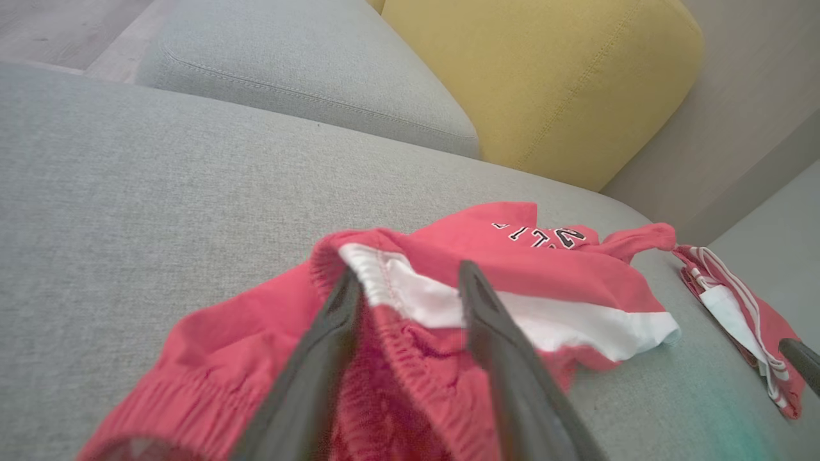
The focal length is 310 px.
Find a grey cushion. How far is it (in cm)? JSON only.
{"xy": [305, 58], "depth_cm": 46.2}
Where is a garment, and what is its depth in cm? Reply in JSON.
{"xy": [246, 330], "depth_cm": 11.0}
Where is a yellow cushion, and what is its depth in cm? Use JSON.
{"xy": [567, 72], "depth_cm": 51.9}
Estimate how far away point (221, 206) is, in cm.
17.6
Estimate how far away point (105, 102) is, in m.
0.208
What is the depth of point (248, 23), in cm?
46.9
